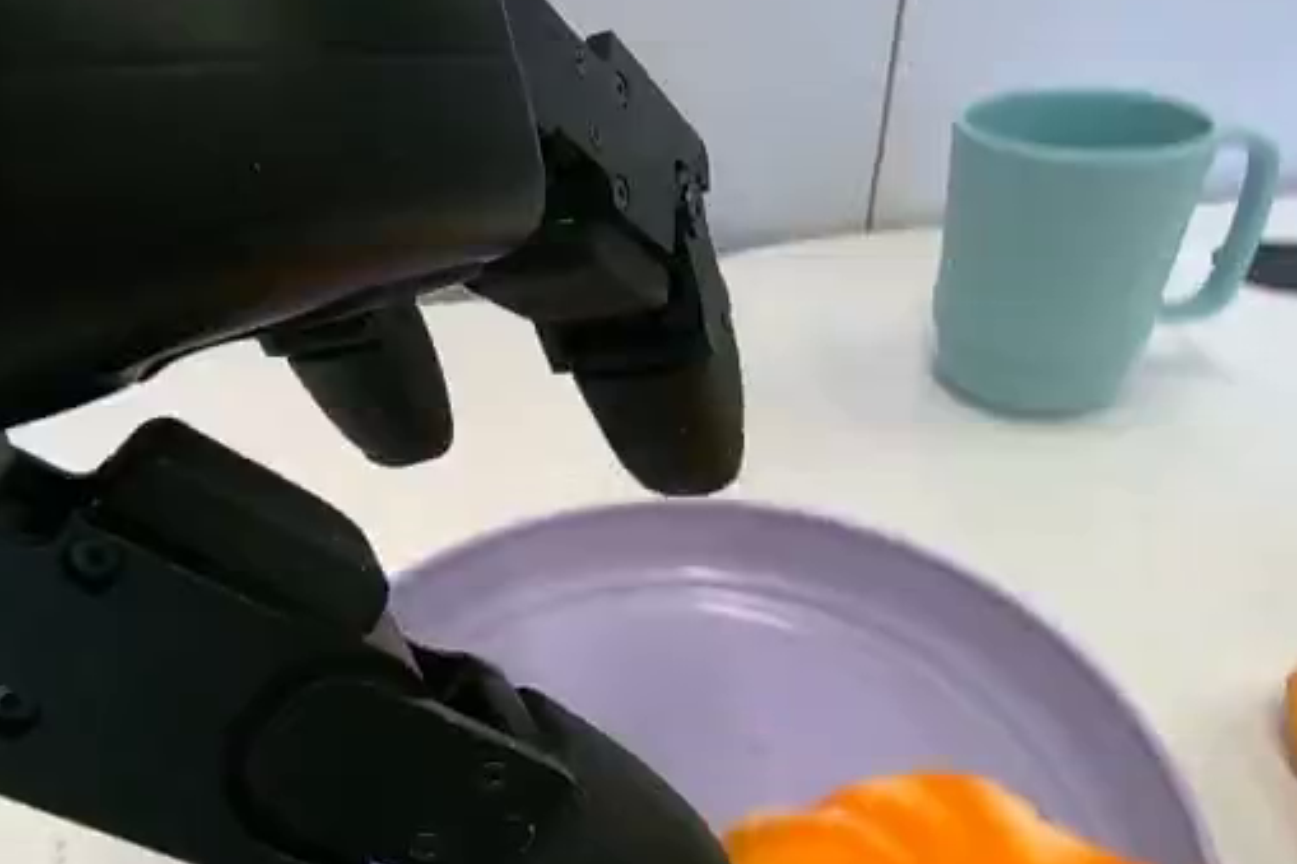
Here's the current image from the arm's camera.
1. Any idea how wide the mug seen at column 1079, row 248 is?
108 mm.
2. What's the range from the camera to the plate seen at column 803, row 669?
267 mm.
